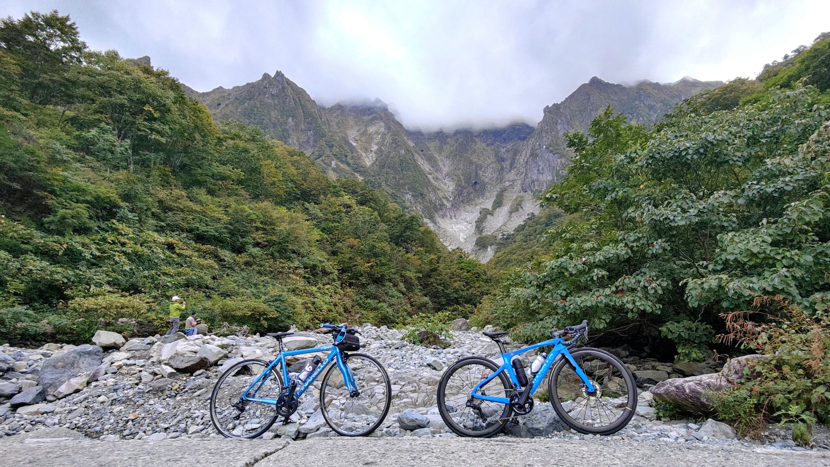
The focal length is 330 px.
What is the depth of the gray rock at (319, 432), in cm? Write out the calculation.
Edges: (306, 435), (333, 431)
Real size: about 28.9 cm
Apparent size = sqrt((333 - 306)^2 + (435 - 431)^2) = 27 px
Distance = focal length * real size / apparent size = 330 * 28.9 / 27 = 353.2 cm
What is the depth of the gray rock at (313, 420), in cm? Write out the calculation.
Edges: (299, 431), (323, 416)
Real size: about 31.3 cm
Apparent size = sqrt((323 - 299)^2 + (431 - 416)^2) = 28 px
Distance = focal length * real size / apparent size = 330 * 31.3 / 28 = 368.9 cm
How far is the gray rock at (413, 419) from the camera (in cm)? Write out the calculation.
Edges: (397, 420), (429, 420)
Real size: about 35.2 cm
Apparent size = 429 - 397 = 32 px
Distance = focal length * real size / apparent size = 330 * 35.2 / 32 = 363.0 cm
